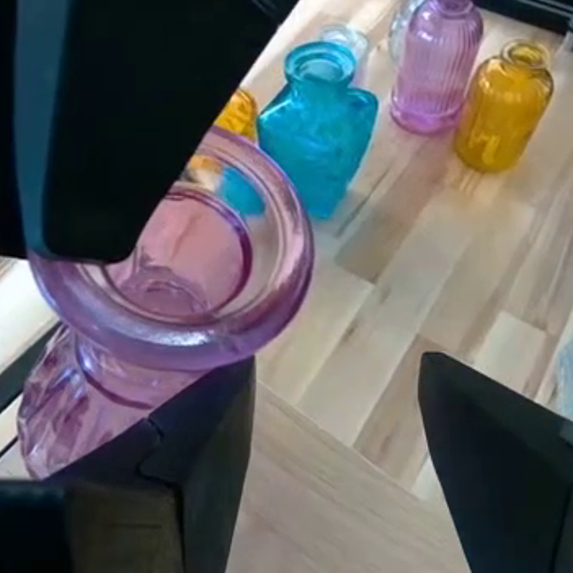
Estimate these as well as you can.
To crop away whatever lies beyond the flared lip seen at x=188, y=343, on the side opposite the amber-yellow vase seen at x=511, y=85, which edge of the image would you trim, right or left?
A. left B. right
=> A. left
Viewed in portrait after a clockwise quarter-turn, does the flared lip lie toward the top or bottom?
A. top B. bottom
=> A. top
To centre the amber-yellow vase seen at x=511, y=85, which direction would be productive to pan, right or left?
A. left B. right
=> B. right
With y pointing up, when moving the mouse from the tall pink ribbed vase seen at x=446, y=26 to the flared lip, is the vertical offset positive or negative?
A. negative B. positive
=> A. negative
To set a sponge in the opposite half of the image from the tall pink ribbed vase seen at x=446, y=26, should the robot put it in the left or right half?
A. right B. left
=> B. left
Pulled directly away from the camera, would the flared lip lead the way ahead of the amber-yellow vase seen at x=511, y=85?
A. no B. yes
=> A. no
